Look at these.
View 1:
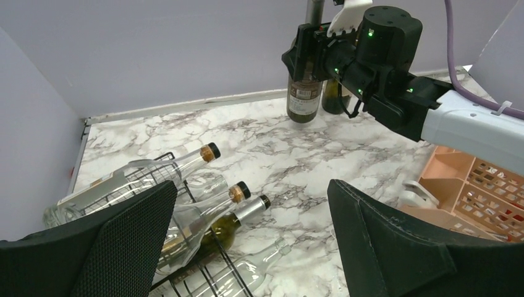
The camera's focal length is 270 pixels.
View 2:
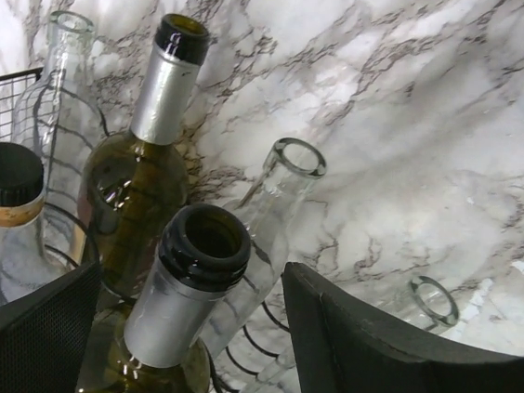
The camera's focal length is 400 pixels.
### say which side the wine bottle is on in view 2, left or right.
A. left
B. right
A

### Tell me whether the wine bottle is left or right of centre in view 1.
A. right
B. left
B

